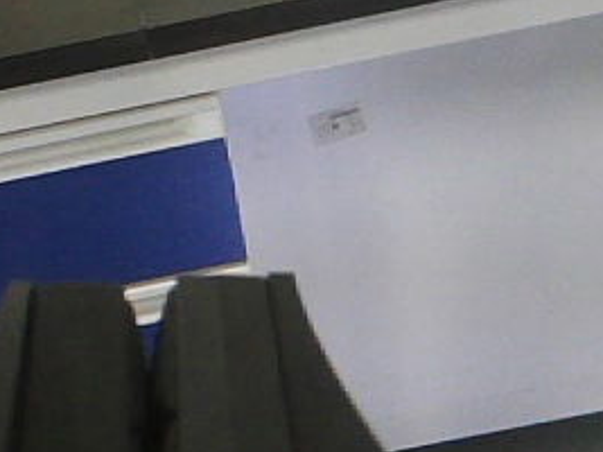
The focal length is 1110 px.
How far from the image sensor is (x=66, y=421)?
9.5cm

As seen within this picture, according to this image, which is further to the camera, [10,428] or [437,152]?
[437,152]

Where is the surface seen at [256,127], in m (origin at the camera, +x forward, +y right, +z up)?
(1.195, -0.046, 0.104)

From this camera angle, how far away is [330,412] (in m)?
0.096

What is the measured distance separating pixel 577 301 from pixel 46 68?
828mm

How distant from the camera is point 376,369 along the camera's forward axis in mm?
1373

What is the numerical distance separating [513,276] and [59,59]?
750mm

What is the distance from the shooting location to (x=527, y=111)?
4.101ft

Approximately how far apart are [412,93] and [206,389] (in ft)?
3.728

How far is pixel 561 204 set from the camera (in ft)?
4.308

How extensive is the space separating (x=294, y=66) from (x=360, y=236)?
519 millimetres

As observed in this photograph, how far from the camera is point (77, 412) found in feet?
0.315

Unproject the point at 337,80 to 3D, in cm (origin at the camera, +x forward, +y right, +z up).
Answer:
(118.7, 4.0, 15.4)

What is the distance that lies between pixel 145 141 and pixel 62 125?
6.2cm

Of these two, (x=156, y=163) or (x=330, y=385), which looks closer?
(x=330, y=385)

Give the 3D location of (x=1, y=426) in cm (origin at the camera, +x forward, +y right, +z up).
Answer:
(8.9, -2.4, -1.6)

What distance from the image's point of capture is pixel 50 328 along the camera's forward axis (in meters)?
0.106

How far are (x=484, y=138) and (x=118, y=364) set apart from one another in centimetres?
117.9

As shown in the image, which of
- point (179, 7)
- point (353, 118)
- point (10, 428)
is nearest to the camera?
point (10, 428)

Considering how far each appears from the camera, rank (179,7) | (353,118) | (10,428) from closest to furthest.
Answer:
(10,428), (179,7), (353,118)

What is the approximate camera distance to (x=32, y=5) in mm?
817

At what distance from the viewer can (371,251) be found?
1.296m
